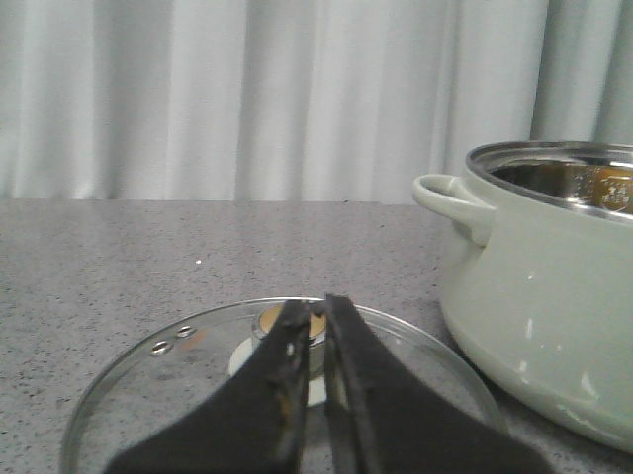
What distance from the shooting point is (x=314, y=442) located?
0.890 feet

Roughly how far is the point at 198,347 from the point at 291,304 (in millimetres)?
269

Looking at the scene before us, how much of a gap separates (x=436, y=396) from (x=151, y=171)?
2.159 ft

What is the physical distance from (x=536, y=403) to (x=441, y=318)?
0.129 m

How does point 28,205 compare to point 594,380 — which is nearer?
point 594,380

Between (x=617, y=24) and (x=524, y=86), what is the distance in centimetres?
15.6

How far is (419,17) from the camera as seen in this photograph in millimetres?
622

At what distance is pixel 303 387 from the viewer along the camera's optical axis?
0.077 metres

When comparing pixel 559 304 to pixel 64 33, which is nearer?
pixel 559 304

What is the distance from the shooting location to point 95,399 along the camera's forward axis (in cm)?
29.8

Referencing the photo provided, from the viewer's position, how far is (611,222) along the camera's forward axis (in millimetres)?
237

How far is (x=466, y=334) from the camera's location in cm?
31.4

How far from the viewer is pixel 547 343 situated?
0.266 meters

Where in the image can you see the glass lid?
(149, 386)

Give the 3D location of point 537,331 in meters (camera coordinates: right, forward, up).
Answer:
(0.121, 0.269, -0.062)

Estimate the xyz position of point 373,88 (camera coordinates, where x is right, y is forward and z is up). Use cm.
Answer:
(7.5, 65.3, 17.3)

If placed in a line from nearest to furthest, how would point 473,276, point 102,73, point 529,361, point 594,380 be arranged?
point 594,380 → point 529,361 → point 473,276 → point 102,73

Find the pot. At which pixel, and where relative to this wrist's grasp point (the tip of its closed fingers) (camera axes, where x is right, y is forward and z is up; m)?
(544, 307), offset (0.123, 0.148, -0.016)

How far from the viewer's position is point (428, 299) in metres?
0.437
